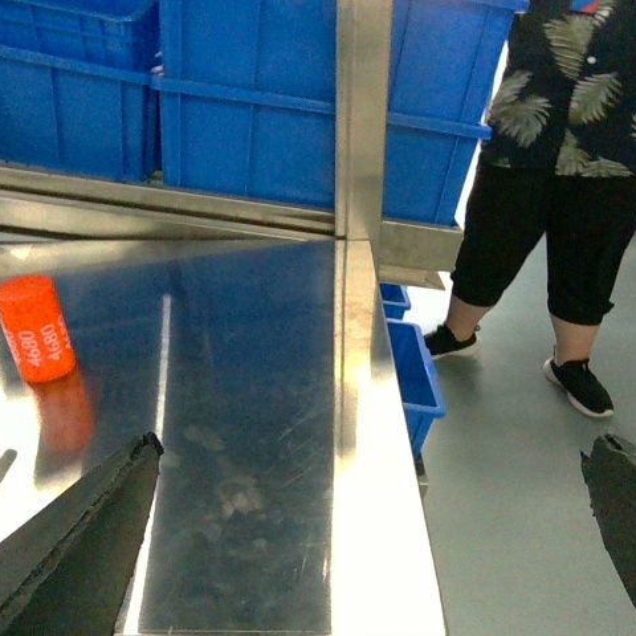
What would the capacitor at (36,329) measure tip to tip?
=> roughly 0.095 metres
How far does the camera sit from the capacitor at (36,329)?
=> roughly 0.439 metres
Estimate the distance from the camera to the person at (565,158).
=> roughly 1.348 metres
